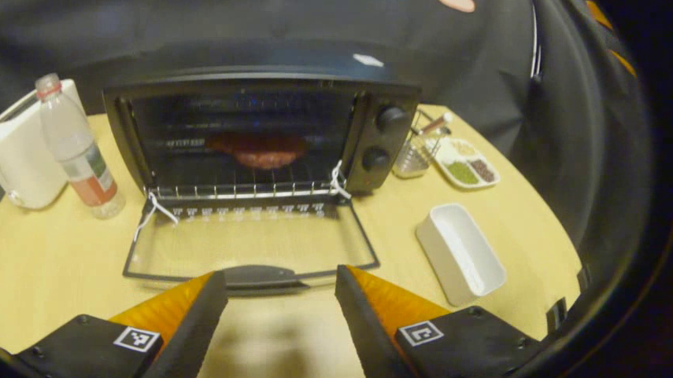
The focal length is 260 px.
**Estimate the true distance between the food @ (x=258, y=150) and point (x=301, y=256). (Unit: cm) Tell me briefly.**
Around 15.5 cm.

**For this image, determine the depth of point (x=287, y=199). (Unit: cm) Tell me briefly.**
32.6 cm, roughly.

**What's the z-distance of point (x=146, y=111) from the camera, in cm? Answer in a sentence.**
That's 19.9 cm.

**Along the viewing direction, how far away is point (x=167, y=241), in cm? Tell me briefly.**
Close to 24.9 cm.

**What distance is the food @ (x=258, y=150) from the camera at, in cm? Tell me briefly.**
About 29.3 cm.

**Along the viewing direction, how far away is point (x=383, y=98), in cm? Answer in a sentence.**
It's about 25.5 cm away.

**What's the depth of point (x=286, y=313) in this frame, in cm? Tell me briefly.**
About 23.3 cm.

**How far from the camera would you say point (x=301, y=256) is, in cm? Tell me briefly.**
Roughly 28.6 cm.

